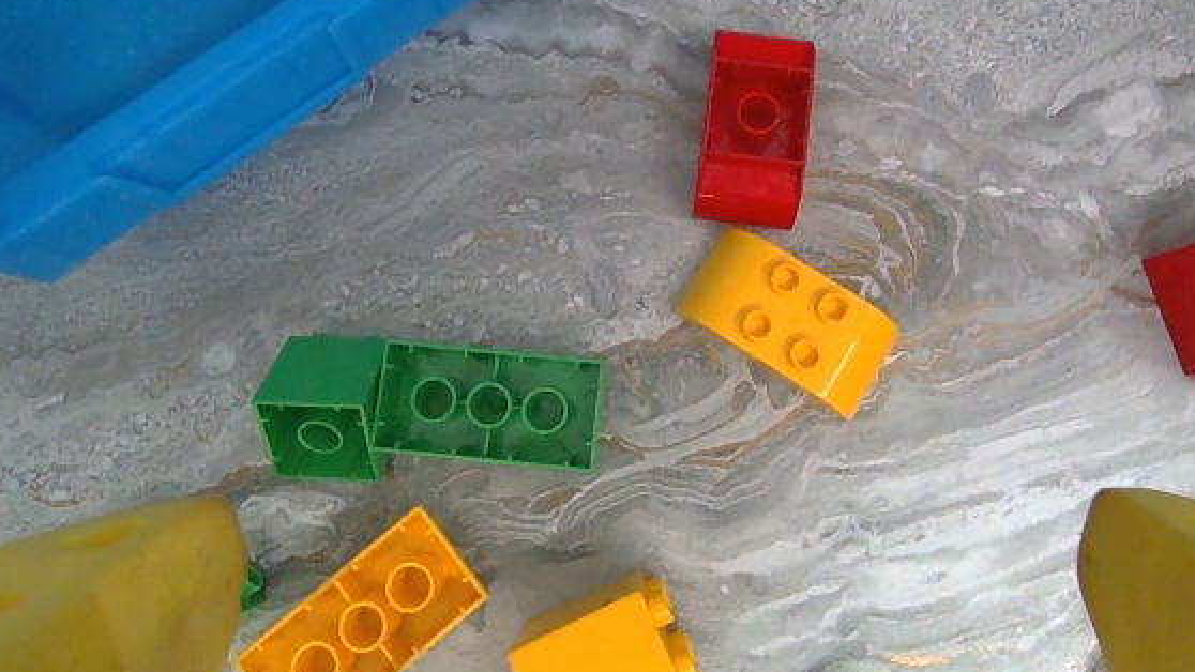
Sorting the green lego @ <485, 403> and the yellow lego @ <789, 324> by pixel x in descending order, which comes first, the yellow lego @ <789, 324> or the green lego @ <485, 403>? the yellow lego
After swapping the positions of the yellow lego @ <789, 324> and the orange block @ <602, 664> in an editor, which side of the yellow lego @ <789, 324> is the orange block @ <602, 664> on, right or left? right
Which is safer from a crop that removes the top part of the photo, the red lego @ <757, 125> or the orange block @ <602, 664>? the orange block
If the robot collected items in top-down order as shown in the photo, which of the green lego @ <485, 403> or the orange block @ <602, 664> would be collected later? the orange block
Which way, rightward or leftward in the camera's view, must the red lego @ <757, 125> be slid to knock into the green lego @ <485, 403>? leftward
